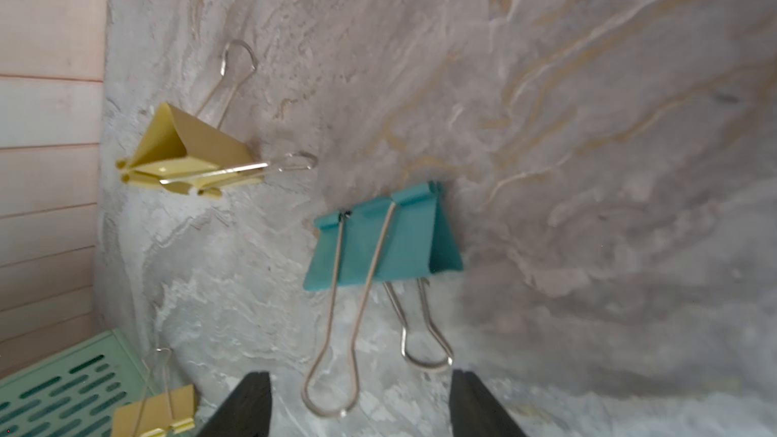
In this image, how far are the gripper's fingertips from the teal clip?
Roughly 0.039 meters
